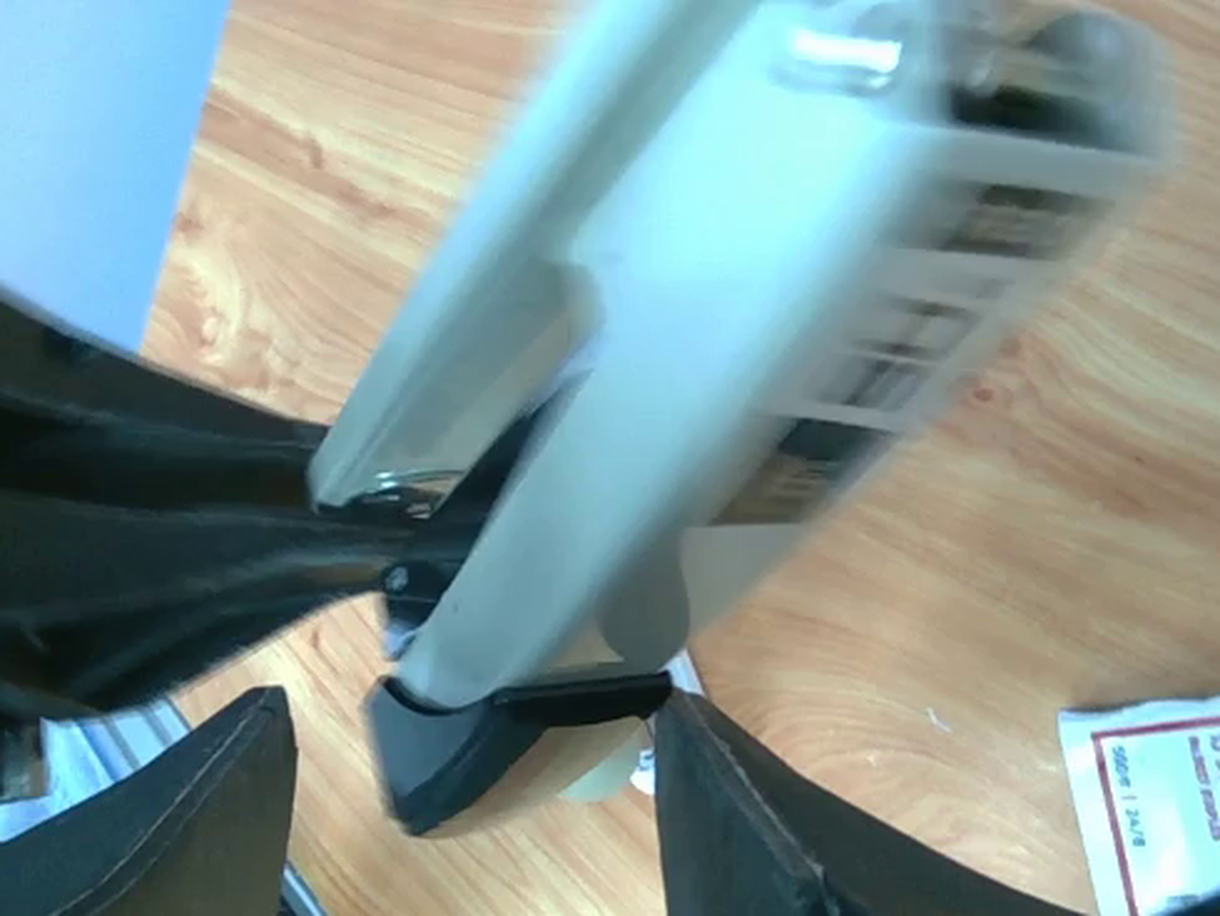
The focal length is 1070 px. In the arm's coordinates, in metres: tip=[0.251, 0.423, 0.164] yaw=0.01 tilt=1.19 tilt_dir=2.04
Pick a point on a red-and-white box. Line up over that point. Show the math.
Red-and-white box: at (1193, 782)
Going straight down, the gripper lands at: (922, 710)
Gap right in the picture ≈ 0.057 m
Gap up in the picture ≈ -0.014 m
Picture right, in the arm's axes = (cos(yaw), sin(yaw)) = (cos(0.01), sin(0.01)) = (1.000, 0.010)
Picture up, in the arm's axes = (-sin(yaw), cos(yaw)) = (-0.010, 1.000)
Move = gap right × picture right + gap up × picture up = 0.057 × (1.000, 0.010) + (-0.014) × (-0.010, 1.000) = (0.057, -0.013) m
New position = tip + move = (0.251, 0.423) + (0.057, -0.013) = (0.308, 0.410) m
Length of the move = √(0.057² + (-0.013)²) = 0.058 m
Already lined up (within 0.02 m)? 0.058 ≥ 0.02, so no
